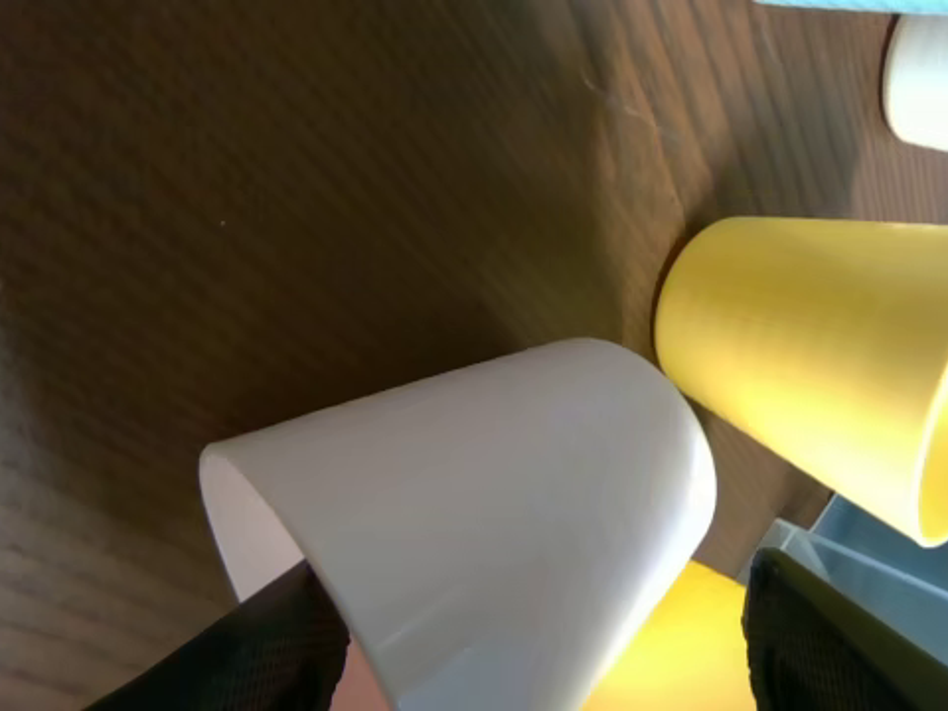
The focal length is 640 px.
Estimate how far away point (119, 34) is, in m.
0.096
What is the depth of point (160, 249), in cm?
10.8
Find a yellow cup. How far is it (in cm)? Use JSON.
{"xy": [858, 334], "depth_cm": 13.7}
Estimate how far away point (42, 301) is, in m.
0.100
